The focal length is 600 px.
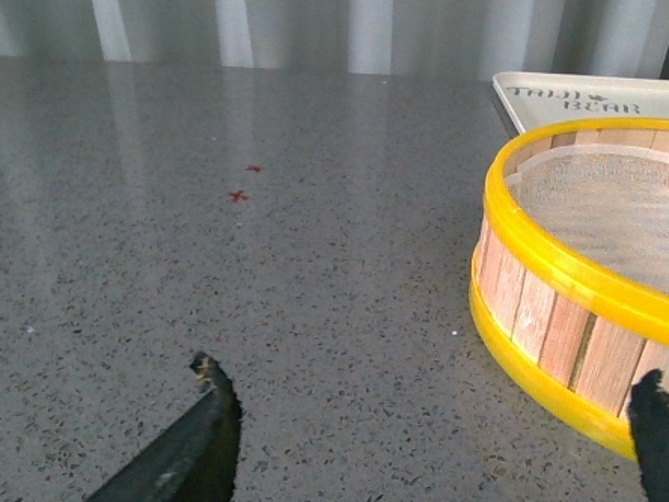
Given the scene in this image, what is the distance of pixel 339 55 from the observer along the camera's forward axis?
711 mm

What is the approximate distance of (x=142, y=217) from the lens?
1.237ft

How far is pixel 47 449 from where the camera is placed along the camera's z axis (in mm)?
219

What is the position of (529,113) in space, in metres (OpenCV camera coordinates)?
(0.191, -0.134, 0.581)

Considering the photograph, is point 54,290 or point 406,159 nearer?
point 54,290

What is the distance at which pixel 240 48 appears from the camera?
70.5 cm

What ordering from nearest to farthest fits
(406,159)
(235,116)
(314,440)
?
1. (314,440)
2. (406,159)
3. (235,116)

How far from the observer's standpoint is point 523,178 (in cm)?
31.8

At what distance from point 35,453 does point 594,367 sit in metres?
0.203

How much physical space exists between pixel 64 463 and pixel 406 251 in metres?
0.203

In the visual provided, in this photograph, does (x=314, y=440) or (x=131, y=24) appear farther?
(x=131, y=24)

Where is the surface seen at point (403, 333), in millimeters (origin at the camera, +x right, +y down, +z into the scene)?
(32, 39, 277)

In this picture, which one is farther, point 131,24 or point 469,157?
point 131,24

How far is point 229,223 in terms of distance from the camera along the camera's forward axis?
37.2cm

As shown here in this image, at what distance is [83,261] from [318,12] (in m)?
0.469

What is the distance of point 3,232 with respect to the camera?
1.179 feet

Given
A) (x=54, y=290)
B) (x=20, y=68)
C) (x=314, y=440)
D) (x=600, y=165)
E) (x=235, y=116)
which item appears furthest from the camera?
(x=20, y=68)

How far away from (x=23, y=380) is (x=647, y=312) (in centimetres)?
23.9

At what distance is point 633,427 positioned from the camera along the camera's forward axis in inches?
3.78

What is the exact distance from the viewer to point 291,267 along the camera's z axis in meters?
0.327

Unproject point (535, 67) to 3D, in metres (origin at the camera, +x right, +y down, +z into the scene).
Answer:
(0.233, -0.212, 0.688)

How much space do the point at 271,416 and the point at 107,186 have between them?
0.248m

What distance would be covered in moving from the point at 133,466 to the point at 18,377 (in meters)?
0.204
